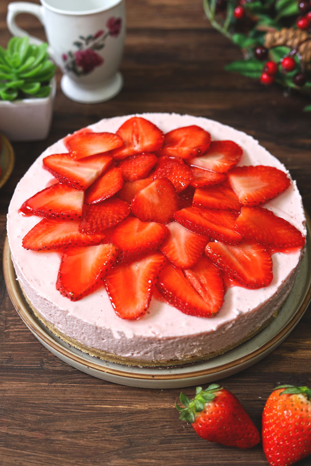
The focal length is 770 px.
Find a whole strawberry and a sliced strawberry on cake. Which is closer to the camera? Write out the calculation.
Whole strawberry: pixel (219, 418), depth ≈ 47.9 cm
Sliced strawberry on cake: pixel (57, 235), depth ≈ 53.9 cm
Depths: 47.9 < 53.9
Closer to the camera: whole strawberry
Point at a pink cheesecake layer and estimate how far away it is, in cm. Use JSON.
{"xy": [159, 316], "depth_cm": 50.6}
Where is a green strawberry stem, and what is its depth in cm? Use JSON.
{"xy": [196, 402], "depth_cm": 48.1}
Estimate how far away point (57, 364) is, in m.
0.55
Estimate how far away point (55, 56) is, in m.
0.73
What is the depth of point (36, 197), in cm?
56.8
